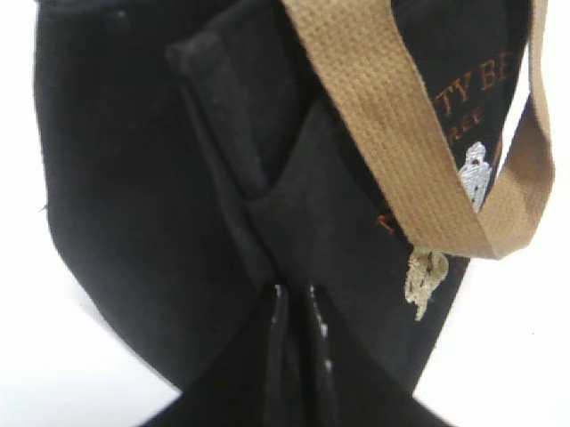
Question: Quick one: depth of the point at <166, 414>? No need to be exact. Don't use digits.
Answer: sixty-three millimetres

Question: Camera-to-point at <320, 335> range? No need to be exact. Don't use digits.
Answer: eighty-nine millimetres

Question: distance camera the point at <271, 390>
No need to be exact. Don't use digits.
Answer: seventy-one millimetres

